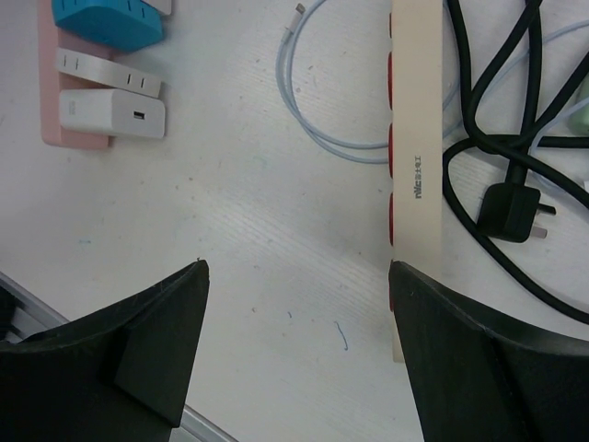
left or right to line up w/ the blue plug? Left.
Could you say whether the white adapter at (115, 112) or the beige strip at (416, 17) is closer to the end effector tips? The beige strip.
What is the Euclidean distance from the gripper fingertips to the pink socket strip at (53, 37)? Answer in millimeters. 273 millimeters.
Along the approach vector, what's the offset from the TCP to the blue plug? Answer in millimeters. 210 millimeters.
